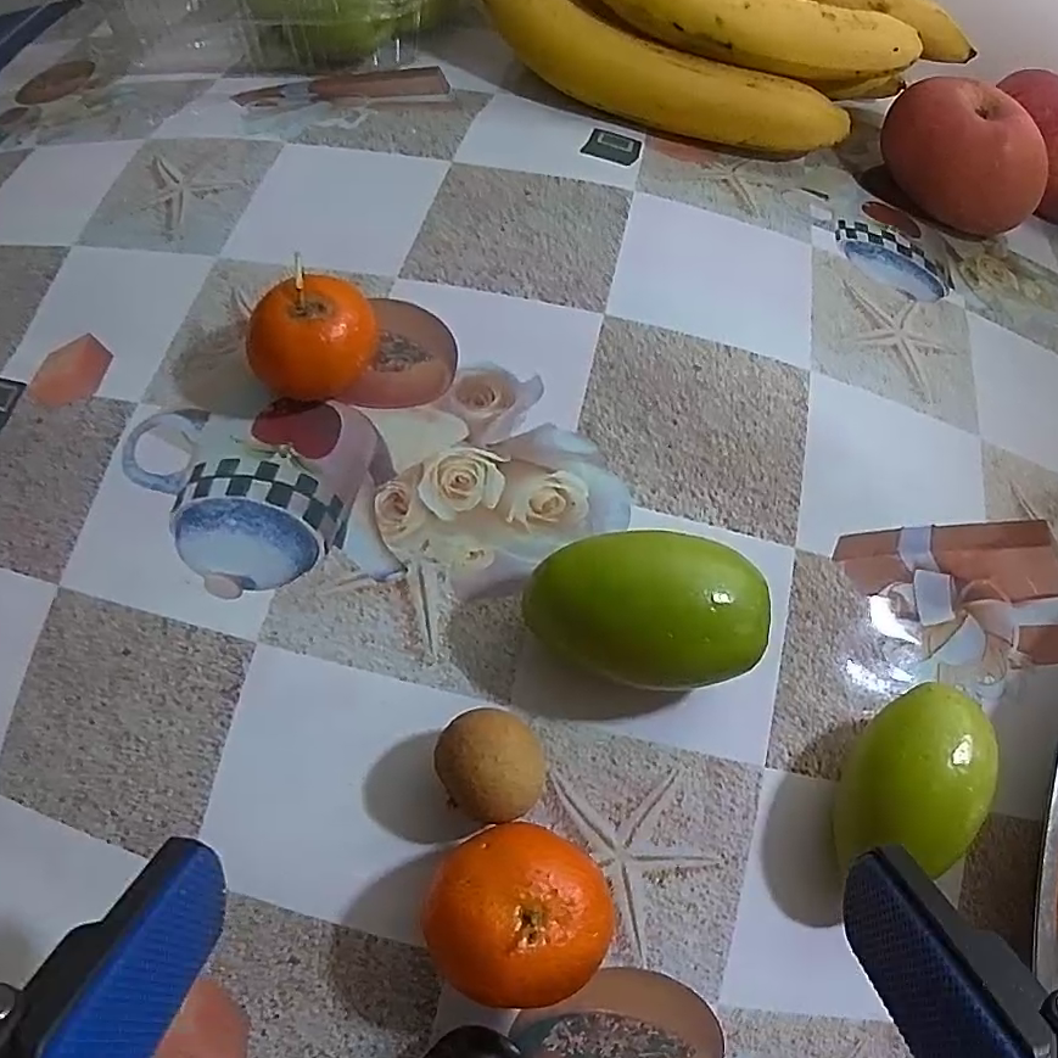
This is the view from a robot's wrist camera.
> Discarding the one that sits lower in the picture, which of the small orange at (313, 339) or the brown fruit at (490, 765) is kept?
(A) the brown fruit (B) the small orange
(B)
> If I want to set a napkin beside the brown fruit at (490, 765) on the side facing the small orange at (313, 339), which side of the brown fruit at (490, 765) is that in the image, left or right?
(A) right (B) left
(B)
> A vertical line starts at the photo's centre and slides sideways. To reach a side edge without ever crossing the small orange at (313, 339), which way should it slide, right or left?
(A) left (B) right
(B)
